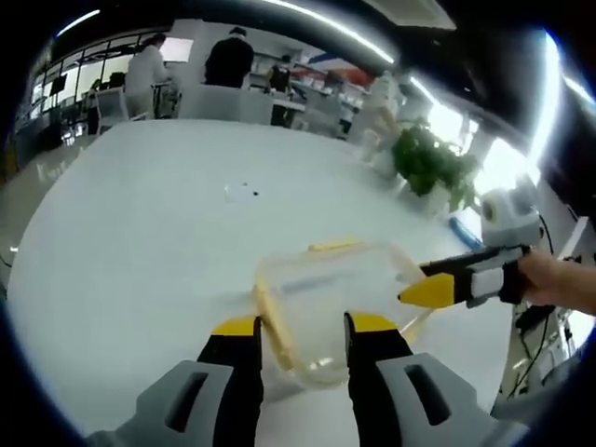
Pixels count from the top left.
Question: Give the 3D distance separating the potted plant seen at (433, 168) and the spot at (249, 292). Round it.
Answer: About 61 cm.

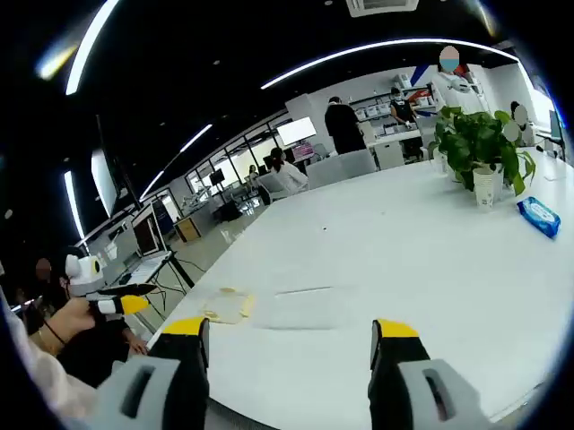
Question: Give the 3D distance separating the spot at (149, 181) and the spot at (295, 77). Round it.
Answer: About 520 cm.

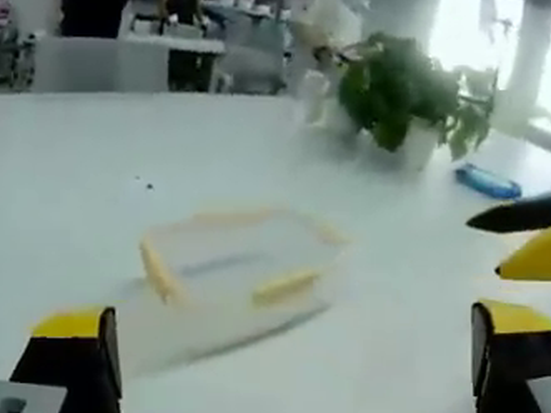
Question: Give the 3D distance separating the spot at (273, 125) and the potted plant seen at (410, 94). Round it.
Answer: About 39 cm.

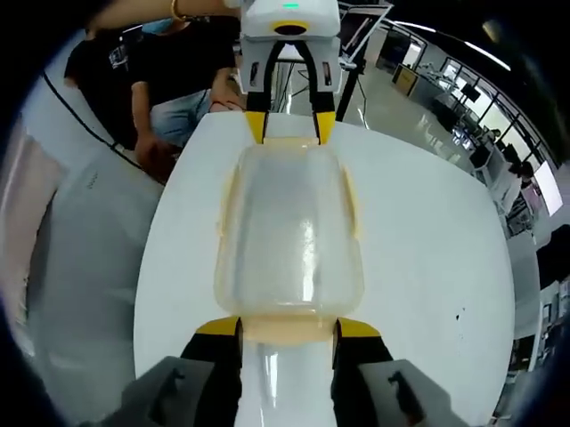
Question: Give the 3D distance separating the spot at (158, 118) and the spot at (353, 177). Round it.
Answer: About 86 cm.

